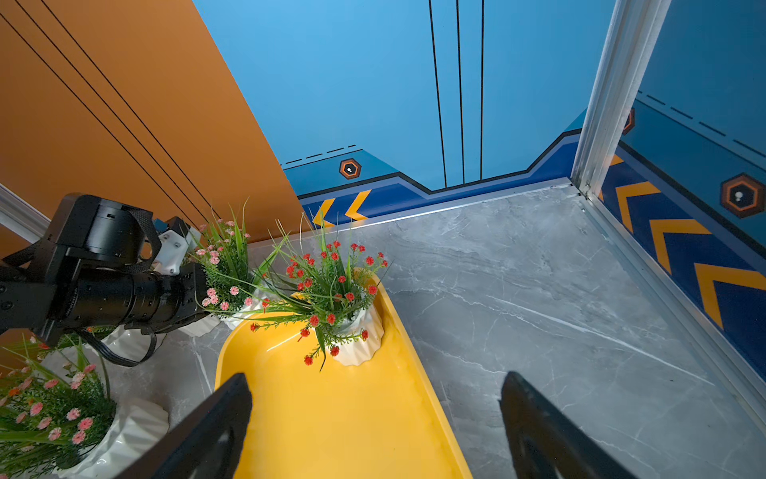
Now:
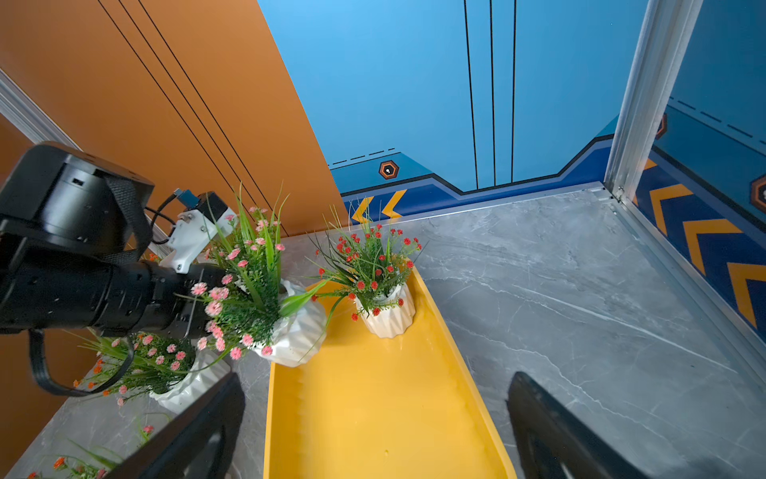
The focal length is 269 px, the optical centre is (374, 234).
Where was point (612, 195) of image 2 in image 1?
[579, 192]
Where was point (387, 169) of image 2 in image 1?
[348, 168]
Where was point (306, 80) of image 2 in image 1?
[245, 65]
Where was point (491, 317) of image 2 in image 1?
[465, 334]
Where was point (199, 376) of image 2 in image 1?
[121, 438]
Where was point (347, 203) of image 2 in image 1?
[306, 206]
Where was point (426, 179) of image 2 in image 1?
[392, 178]
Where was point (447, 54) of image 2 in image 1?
[409, 37]
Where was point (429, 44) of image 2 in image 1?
[388, 25]
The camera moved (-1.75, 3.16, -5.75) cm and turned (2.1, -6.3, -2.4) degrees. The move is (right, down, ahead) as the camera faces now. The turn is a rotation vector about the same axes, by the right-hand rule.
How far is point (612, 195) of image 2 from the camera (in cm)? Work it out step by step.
In image 1: (579, 192)
Lens distortion: small
Corrected for the turn = (579, 192) rotated by (-2.1, 6.3, 2.4) degrees = (631, 208)
Disparity in x = 631 − 612 = 19 px
Pixels from centre = 631 − 374 = 257 px
Depth = (focal length × move right − pixels from centre × move ahead) ÷ disparity = (269 × (-1.75) − 257 × (-5.75)) ÷ 19 = (-470.75 − (-1477.75)) ÷ 19 = 1007 ÷ 19 = 53.0 cm
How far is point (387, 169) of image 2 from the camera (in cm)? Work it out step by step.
In image 1: (348, 168)
Lens distortion: small
Corrected for the turn = (348, 168) rotated by (-2.1, 6.3, 2.4) degrees = (380, 178)
Disparity in y = 178 − 169 = 9 px, too small to triangulate
Depth by eye ≈ 62.7 cm
